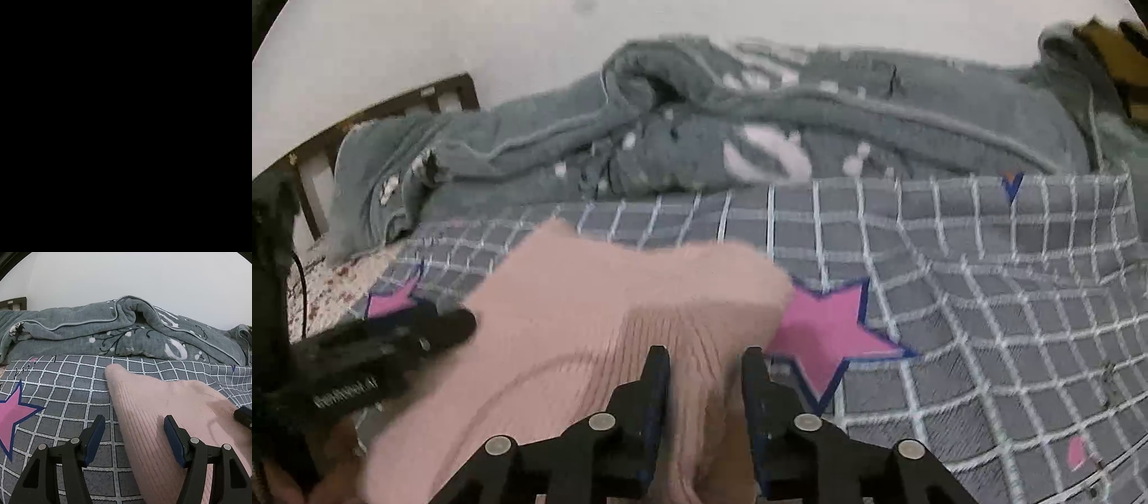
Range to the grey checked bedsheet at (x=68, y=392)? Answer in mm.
222 millimetres
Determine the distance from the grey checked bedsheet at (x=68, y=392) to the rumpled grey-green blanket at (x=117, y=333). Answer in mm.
221 millimetres
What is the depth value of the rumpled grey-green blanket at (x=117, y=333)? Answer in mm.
346 millimetres
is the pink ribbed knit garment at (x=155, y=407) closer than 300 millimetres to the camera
yes
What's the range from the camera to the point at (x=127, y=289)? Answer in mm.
596 millimetres
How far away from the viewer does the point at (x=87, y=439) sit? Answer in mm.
76 millimetres
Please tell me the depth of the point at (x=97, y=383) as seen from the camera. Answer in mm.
254 millimetres
